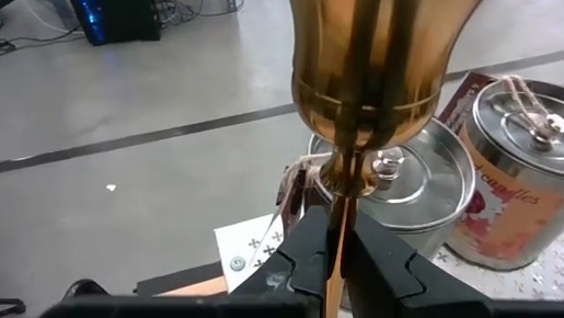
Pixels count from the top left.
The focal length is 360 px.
How much is the distance from the slim gold candlestick at pixel (370,44) to the surface at (138,49)?

Best guess: 8.9 feet.

Give me the direct distance from the surface at (263,43) to the surface at (416,226).

~8.2 feet

Tell me how far into the scene the slim gold candlestick at pixel (370,44) sits, measured from the camera.

0.2 feet.

Say the depth of the surface at (172,182).

5.5 feet, roughly.

Can you tell me whether the surface at (416,226) or the surface at (265,170) is closer to the camera?

The surface at (416,226) is closer to the camera.

What distance is the surface at (138,49) from the camera at?

I'd say 8.2 feet.

The surface at (265,170) and the surface at (186,75): distance?

About 3.2 feet, straight-line.

